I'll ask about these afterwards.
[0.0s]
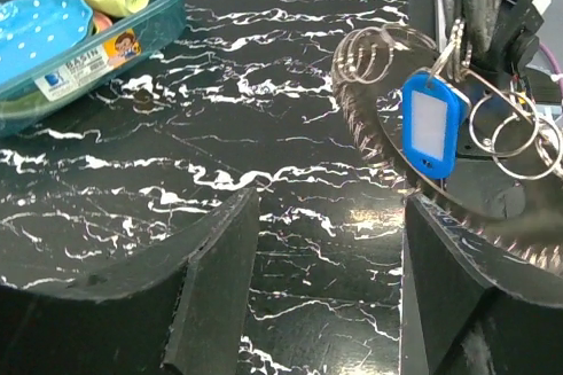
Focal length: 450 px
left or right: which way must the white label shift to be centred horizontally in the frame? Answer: Right.
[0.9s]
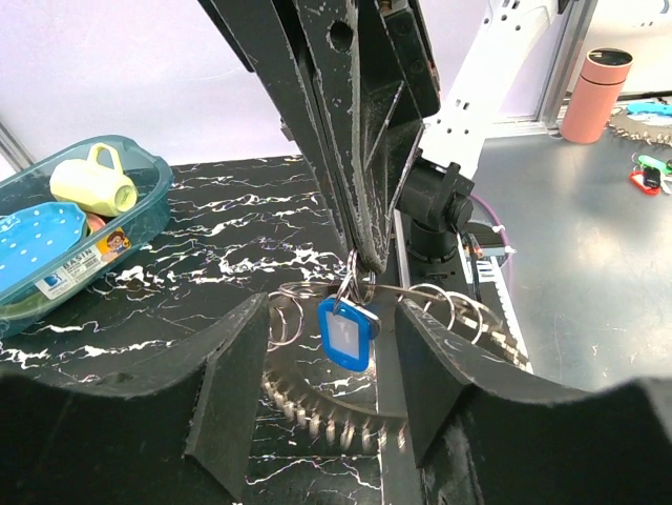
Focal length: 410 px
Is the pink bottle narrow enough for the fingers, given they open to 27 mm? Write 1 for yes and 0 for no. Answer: 0
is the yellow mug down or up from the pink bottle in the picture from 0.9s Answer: Down.
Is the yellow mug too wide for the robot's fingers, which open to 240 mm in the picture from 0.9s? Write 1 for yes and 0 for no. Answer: 0
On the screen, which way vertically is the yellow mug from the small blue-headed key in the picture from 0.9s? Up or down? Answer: Up.
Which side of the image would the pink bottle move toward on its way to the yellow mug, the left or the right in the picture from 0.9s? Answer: Left.
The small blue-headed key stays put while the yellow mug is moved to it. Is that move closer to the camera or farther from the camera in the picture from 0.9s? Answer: Closer.
